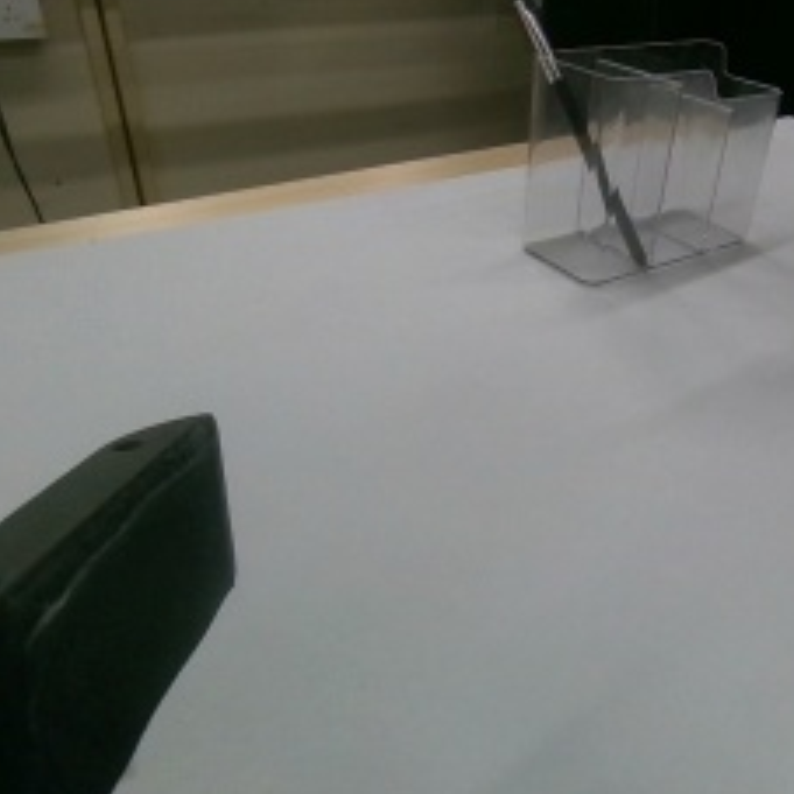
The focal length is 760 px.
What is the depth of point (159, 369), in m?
0.298
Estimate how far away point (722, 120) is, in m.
0.374
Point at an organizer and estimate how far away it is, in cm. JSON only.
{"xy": [683, 120], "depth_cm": 35.7}
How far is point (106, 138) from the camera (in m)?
1.332
